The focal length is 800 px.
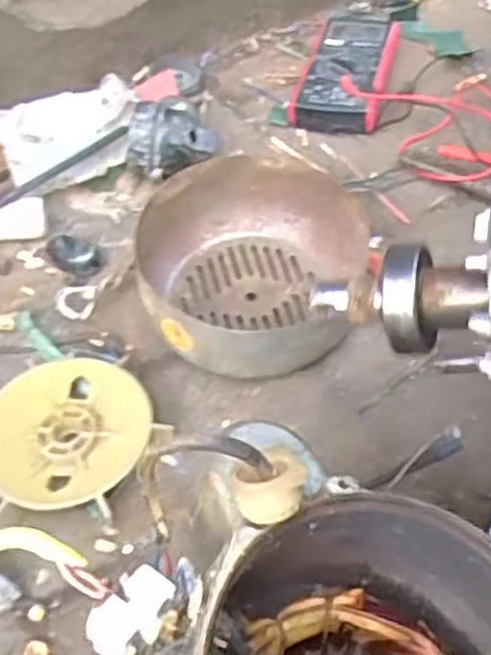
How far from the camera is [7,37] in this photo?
0.748 metres

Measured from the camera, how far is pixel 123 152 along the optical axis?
0.754 meters

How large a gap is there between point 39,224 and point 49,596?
12.75 inches

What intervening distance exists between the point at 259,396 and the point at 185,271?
13.6cm

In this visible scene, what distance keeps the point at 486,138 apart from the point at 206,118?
0.290m

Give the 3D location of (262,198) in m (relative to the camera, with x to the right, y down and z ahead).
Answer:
(0.015, -0.111, 0.682)

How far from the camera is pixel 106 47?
2.701ft

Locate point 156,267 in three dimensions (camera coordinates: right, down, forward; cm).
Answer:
(-7.2, -5.0, 66.0)

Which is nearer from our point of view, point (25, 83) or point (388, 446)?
point (388, 446)

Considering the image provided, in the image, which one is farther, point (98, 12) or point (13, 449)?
point (98, 12)

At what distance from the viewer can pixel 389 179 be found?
75.4cm

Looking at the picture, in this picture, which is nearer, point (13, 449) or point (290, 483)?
point (290, 483)

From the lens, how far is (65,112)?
75.5cm

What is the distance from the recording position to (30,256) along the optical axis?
2.313 ft

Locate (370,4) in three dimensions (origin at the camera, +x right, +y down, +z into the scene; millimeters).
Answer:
(156, -404, 965)

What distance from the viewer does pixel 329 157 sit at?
2.571ft

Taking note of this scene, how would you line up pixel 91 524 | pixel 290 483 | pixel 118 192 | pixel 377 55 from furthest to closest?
1. pixel 377 55
2. pixel 118 192
3. pixel 91 524
4. pixel 290 483

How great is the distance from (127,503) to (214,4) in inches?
22.46

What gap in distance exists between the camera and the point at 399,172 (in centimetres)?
75.5

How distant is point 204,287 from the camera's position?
0.670 m

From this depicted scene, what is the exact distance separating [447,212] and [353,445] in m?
0.265

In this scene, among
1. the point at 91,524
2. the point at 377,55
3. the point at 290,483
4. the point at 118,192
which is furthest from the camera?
the point at 377,55

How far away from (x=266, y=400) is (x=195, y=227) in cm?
16.9
